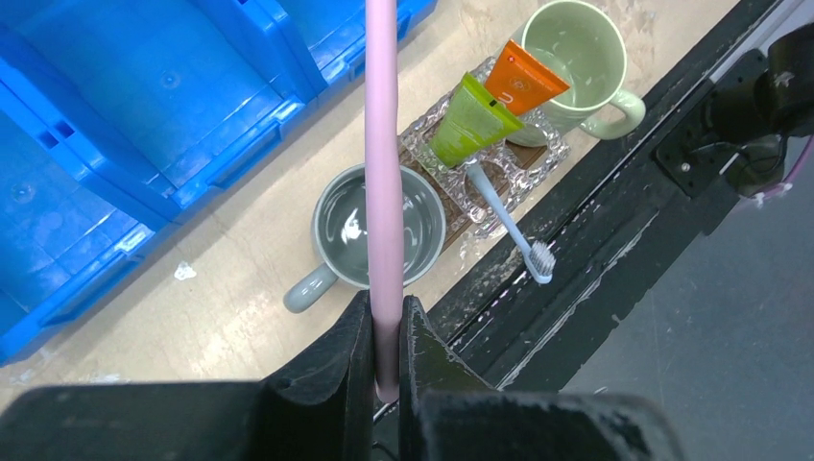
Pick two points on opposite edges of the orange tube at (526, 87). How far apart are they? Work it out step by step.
True size ≈ 3.9 cm
Opposite edges: (496, 63), (543, 101)
Size in pixels = √((543 − 496)² + (101 − 63)²) = 60 px
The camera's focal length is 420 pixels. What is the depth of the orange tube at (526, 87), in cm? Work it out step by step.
Distance = focal length × true size ÷ size in pixels = 420 × 3.9 ÷ 60 = 27.3 cm
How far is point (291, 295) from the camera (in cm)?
28.4
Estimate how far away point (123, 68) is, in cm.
36.7
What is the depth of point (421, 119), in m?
0.304
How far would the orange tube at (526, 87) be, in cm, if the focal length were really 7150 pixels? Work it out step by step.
Distance = focal length × true size ÷ size in pixels = 7150 × 3.9 ÷ 60 = 464.8 cm
